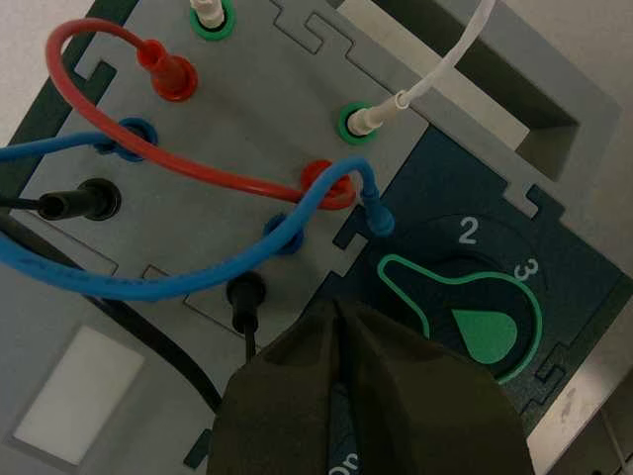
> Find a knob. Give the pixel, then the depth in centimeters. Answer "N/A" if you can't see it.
x=486, y=337, 14.2 cm
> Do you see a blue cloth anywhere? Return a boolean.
False
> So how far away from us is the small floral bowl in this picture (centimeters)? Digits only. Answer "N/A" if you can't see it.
N/A
